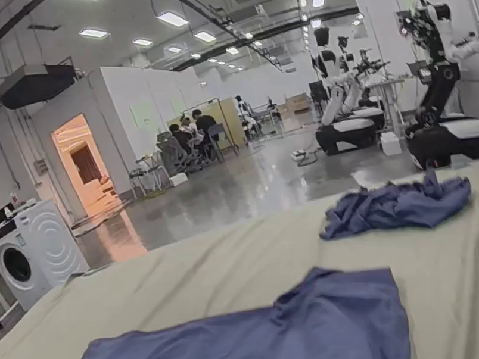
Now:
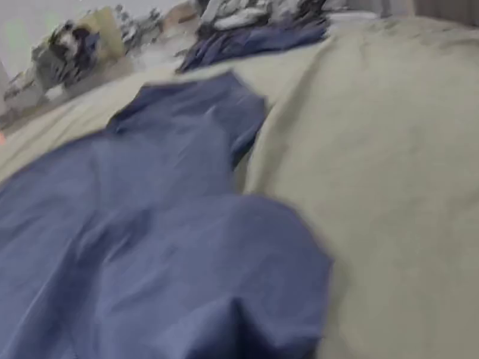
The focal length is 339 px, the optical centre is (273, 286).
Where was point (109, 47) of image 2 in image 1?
[231, 138]
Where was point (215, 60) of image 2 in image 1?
[363, 230]
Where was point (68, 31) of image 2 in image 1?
[192, 119]
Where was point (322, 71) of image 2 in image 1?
out of view
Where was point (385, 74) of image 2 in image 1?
out of view
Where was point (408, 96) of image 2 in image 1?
out of view
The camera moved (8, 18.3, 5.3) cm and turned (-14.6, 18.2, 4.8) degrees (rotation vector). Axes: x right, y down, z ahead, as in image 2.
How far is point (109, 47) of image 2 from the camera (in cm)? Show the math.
Same point in image 1: (231, 138)
Lens distortion: too large to triangulate
Depth: about 532.8 cm
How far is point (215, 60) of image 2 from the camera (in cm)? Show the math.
Same point in image 1: (363, 230)
Lens distortion: too large to triangulate
Depth: about 62.8 cm
